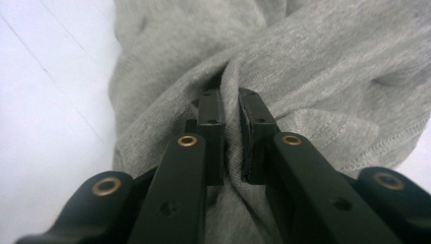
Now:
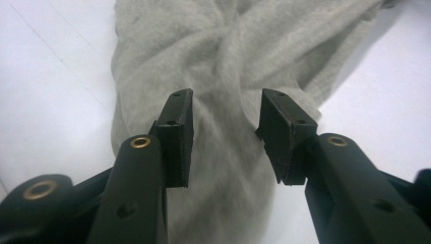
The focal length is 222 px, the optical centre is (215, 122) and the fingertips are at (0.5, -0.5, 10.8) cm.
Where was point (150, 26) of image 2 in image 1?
[165, 39]
